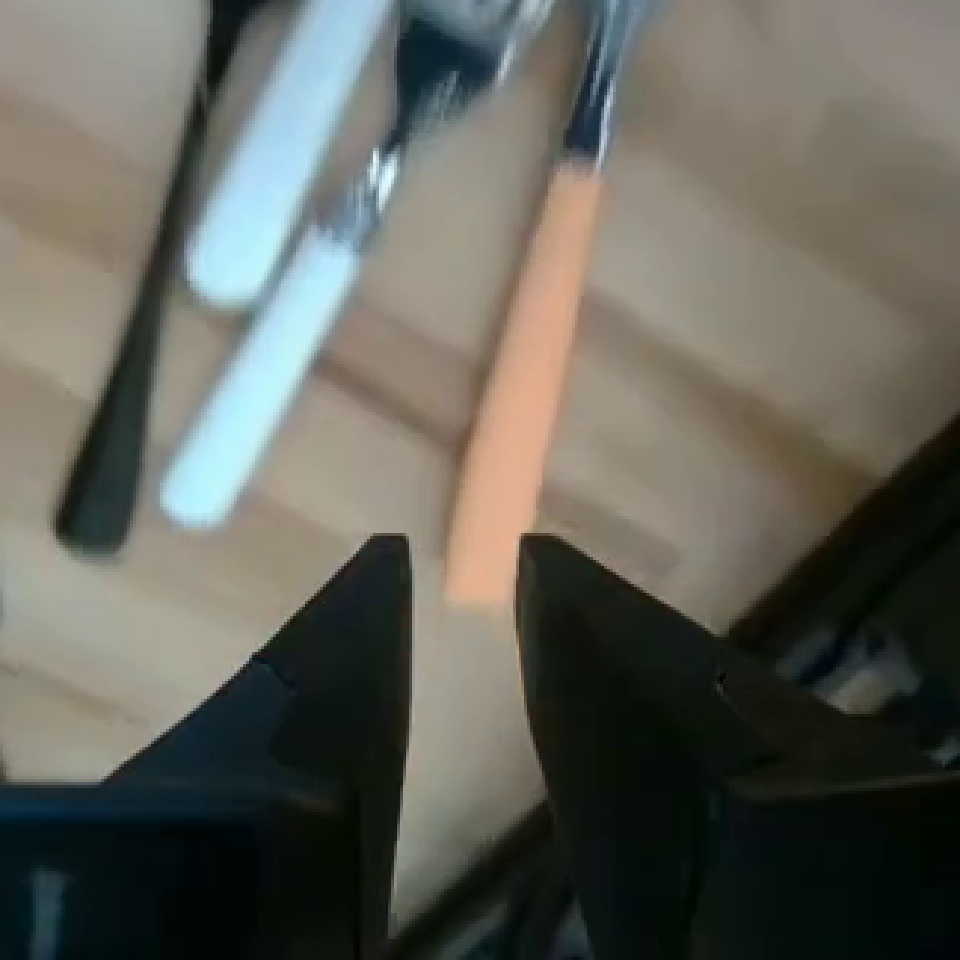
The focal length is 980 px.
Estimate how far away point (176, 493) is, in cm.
23.6
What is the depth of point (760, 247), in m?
0.20
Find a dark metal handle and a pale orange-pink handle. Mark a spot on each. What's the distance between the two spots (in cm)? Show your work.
Dark metal handle: at (105, 481), depth ≈ 23.8 cm
Pale orange-pink handle: at (499, 490), depth ≈ 23.0 cm
Difference in the image plane ≈ 9.6 cm
Depth difference = 23.8 − 23.0 = 0.8 cm
Straight-line distance = √(difference in the image plane² + depth difference²) = √(9.6² + 0.8²) = 9.6 cm
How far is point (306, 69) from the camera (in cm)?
18.6
